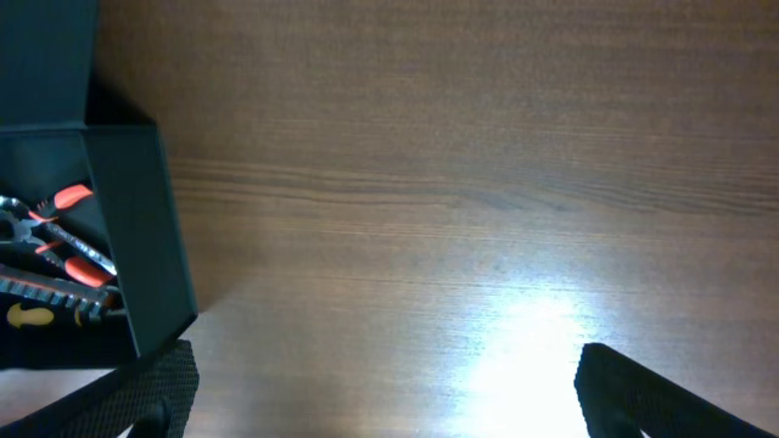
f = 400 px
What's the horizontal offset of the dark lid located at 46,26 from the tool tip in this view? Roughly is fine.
left 9 in

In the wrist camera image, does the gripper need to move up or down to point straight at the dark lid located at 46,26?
up

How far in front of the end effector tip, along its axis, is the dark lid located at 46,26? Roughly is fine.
9 in

